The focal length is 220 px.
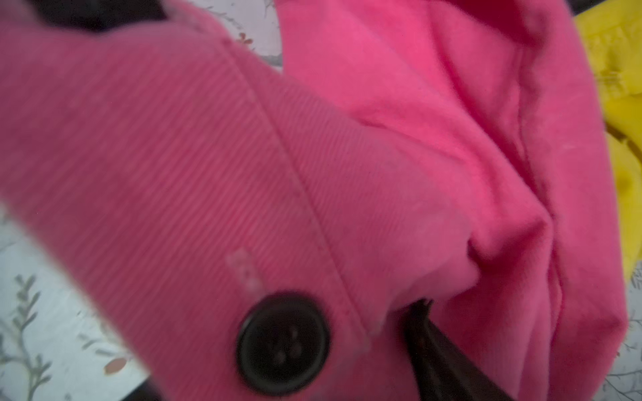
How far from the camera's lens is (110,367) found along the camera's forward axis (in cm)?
12.5

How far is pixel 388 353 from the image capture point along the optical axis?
7.6cm

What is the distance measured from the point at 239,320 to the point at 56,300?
142 millimetres

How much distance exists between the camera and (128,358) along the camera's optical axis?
12.8 cm

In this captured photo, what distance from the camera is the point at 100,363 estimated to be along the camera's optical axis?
0.124 meters

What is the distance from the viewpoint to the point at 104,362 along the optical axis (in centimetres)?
12.5

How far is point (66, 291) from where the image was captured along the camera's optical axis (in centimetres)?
12.5

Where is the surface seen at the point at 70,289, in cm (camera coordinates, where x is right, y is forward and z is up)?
(-13.8, 12.5, -4.9)

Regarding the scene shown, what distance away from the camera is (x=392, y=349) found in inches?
2.98

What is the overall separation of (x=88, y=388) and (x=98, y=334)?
0.025 metres

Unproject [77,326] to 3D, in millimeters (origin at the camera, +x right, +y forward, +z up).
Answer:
(-133, 124, -67)

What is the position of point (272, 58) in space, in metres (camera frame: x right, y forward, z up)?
(-0.035, 0.169, 0.097)

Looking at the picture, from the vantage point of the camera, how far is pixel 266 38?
17.2cm

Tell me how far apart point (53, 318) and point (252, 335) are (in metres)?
0.147

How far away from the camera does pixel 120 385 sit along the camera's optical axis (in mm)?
125

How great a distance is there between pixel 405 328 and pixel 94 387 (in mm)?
168
